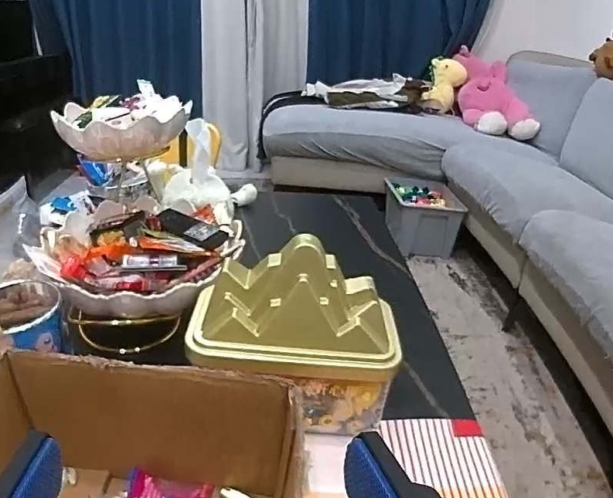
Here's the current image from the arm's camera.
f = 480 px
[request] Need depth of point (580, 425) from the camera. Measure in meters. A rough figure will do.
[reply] 1.04m.
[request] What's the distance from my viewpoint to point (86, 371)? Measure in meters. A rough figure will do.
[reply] 0.32m.
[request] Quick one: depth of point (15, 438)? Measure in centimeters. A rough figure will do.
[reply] 32cm.
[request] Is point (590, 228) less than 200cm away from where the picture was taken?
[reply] Yes.
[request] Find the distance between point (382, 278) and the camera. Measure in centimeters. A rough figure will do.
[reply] 79cm.
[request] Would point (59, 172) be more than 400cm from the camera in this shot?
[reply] No.
